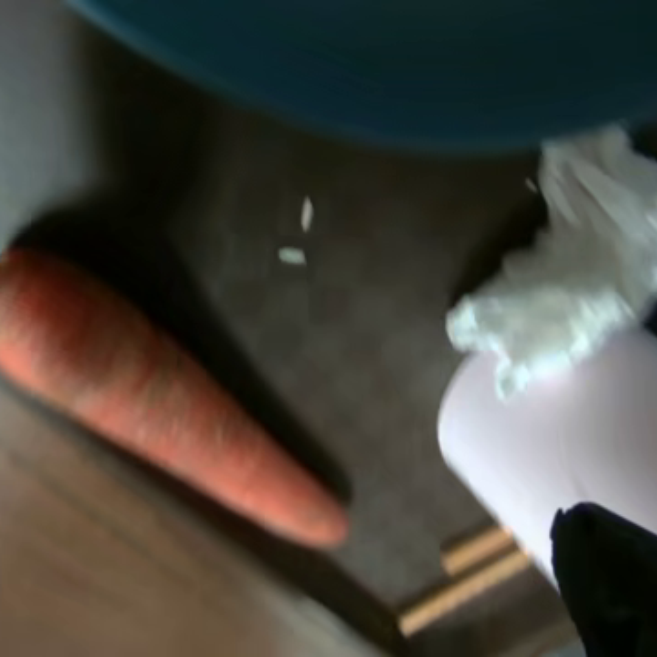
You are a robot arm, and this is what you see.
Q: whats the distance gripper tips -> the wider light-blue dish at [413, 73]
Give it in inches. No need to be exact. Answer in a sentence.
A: The separation between the fingertips and the wider light-blue dish at [413, 73] measures 3 inches.
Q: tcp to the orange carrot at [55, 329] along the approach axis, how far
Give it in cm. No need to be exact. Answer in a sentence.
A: Along where the gripper points, the separation between its tips and the orange carrot at [55, 329] is 4 centimetres.
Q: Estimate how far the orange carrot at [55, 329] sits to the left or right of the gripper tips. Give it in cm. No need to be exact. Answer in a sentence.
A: Measured sideways from the fingers, the position of the orange carrot at [55, 329] is 4 centimetres to the left.
